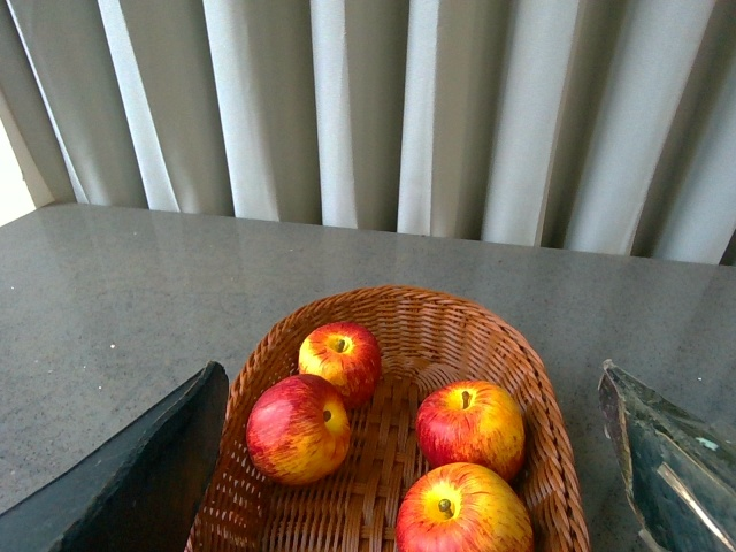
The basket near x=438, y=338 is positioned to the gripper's right.
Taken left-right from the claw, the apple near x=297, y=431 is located 5.3 cm to the left.
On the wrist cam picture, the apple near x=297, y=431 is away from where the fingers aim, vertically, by 15.9 cm down.
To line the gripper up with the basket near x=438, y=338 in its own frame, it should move 6.1 cm to the right and 20.1 cm down.
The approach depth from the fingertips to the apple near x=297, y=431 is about 12.7 cm.
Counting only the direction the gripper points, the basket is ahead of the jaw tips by 27.9 cm.
